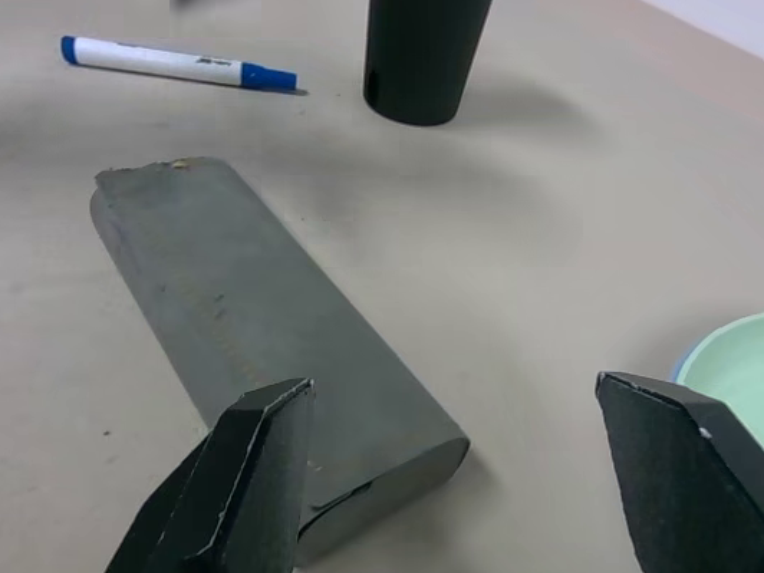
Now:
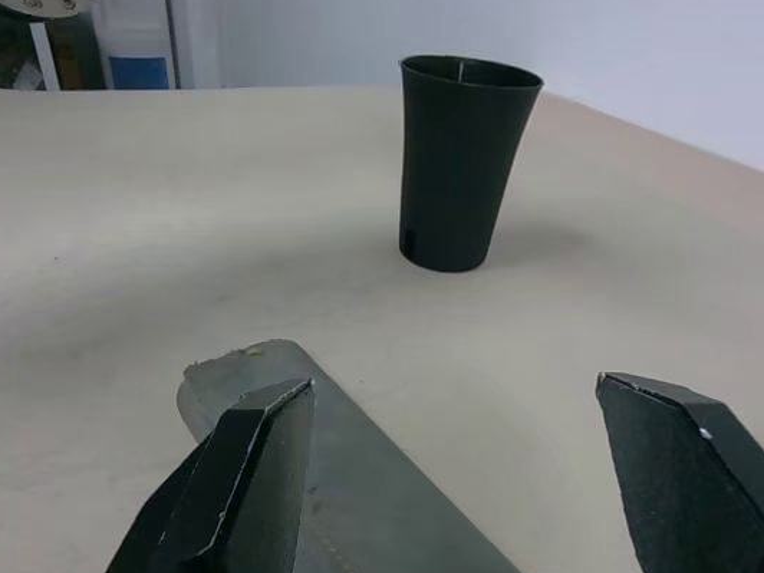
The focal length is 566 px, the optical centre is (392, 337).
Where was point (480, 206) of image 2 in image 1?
[454, 47]
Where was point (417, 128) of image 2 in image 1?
out of view
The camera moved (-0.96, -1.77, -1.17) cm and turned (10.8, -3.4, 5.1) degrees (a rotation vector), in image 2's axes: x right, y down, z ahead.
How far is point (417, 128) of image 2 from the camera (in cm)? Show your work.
Same point in image 1: out of view, so can't triangulate
Estimated depth ~ 26.0 cm
